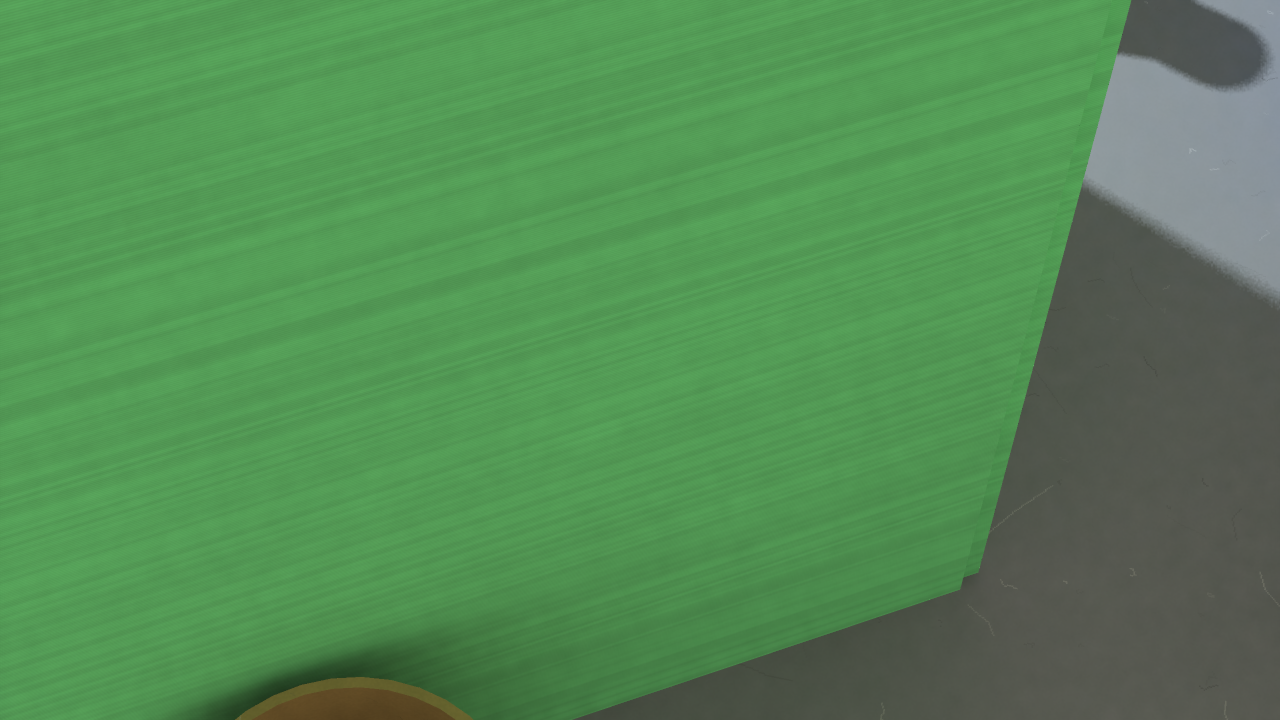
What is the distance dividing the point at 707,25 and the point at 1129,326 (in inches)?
14.22

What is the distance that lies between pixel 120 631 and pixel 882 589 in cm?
24.5

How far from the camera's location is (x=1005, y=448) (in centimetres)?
71.4

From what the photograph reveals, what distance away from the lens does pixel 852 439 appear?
0.67 m

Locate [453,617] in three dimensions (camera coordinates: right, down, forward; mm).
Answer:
(-50, 69, 667)

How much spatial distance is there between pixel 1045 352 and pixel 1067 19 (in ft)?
0.94

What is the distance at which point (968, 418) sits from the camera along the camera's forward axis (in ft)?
2.24

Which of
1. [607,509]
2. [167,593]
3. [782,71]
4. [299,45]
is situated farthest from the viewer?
[607,509]

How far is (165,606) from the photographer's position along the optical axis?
1.998 feet

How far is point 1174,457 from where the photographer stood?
0.80m

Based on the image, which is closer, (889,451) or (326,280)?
(326,280)

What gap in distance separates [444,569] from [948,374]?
0.464ft

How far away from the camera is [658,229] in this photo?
556 mm

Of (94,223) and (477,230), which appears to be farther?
(477,230)

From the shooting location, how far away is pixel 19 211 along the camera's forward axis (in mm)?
474

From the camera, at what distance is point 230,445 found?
1.848 feet

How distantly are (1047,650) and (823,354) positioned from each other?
0.18m

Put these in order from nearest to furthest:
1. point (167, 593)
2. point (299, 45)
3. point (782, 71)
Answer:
point (299, 45), point (782, 71), point (167, 593)

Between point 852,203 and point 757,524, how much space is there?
139 millimetres

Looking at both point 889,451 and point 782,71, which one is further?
point 889,451

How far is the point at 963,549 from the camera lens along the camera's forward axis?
750mm

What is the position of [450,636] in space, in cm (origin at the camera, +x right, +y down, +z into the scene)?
(-5.1, 7.5, 67.5)

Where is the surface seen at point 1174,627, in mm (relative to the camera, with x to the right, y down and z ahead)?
(164, 82, 767)
